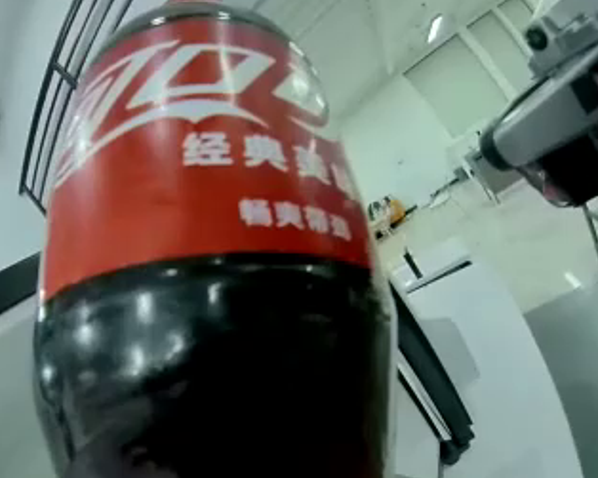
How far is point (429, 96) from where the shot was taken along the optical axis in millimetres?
5084

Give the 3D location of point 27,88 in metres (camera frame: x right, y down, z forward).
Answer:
(-2.695, -1.849, 2.238)

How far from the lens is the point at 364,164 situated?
5797 millimetres

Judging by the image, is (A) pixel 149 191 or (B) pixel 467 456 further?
(B) pixel 467 456

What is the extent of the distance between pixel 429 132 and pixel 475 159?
59.28 inches

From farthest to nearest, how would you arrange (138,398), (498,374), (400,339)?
(498,374) → (400,339) → (138,398)

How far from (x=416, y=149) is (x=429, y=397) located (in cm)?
570.9

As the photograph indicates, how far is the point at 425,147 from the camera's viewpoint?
5.30 m

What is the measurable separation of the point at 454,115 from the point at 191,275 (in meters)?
6.11

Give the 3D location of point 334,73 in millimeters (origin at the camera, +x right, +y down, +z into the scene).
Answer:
(521, -2252, 3923)

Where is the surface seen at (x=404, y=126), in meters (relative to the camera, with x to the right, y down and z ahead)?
(1.927, -2.080, 5.363)

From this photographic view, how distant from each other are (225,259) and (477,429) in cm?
54.0

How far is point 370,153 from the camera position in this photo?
5.70m

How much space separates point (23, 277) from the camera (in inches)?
4.26

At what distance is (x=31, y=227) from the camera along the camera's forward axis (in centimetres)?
242.1

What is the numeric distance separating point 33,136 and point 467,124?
6219 millimetres

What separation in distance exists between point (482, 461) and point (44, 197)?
12.712 ft

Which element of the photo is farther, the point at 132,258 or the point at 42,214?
the point at 42,214

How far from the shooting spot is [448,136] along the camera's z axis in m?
5.12

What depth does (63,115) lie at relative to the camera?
2.14 metres

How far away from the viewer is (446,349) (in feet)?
1.17

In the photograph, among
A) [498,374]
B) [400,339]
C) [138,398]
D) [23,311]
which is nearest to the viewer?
[138,398]
